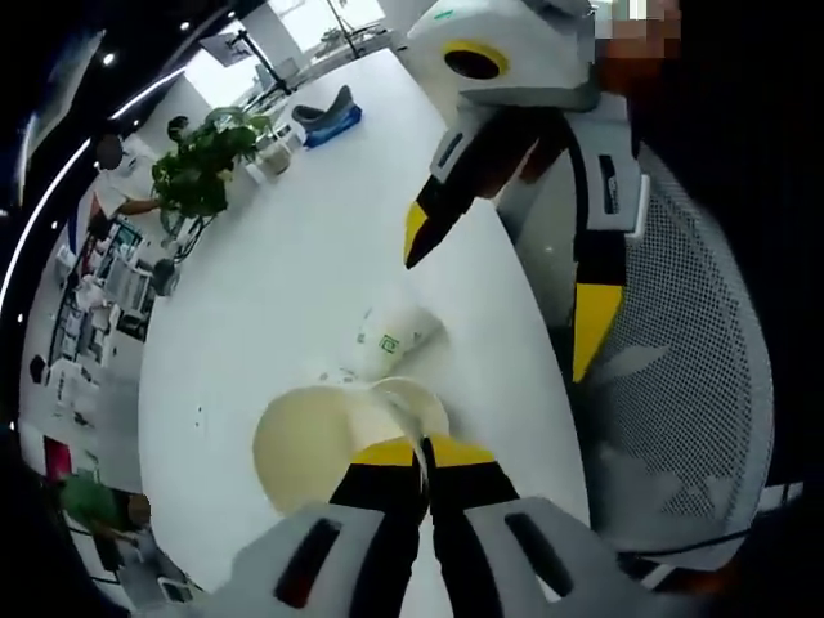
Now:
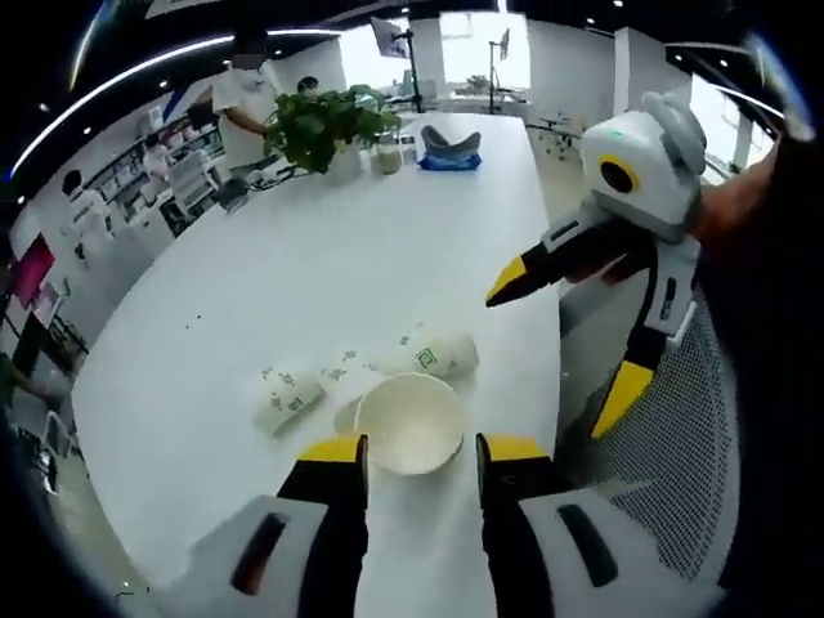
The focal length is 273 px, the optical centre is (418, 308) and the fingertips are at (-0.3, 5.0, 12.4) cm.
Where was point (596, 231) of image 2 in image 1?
[486, 133]
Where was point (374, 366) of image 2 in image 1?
[349, 369]
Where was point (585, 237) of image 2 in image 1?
[476, 146]
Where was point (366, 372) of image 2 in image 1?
[345, 387]
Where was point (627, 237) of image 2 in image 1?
[529, 121]
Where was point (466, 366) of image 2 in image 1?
[431, 330]
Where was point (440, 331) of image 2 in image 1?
[389, 313]
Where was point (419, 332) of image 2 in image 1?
[369, 325]
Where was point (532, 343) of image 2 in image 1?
[486, 271]
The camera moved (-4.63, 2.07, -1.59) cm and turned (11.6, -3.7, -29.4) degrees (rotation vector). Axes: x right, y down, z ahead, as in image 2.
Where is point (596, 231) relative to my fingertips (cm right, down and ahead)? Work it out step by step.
In image 1: (486, 133)
Lens distortion: too large to triangulate
Depth by eye ~ 16.6 cm
Right of the camera ~ 13.3 cm
Down from the camera ~ -5.8 cm
Offset = (right, down, depth) - fingertips = (13.3, -5.8, 16.6) - (-0.3, 5.0, 12.4) = (13.6, -10.8, 4.2) cm
Would closing now pinch that exact spot? no
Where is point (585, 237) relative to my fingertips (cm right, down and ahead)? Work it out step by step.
In image 1: (476, 146)
Lens distortion: too large to triangulate
Depth by eye ~ 17.3 cm
Right of the camera ~ 12.5 cm
Down from the camera ~ -5.3 cm
Offset = (right, down, depth) - fingertips = (12.5, -5.3, 17.3) - (-0.3, 5.0, 12.4) = (12.8, -10.3, 4.9) cm
Would closing now pinch that exact spot? no
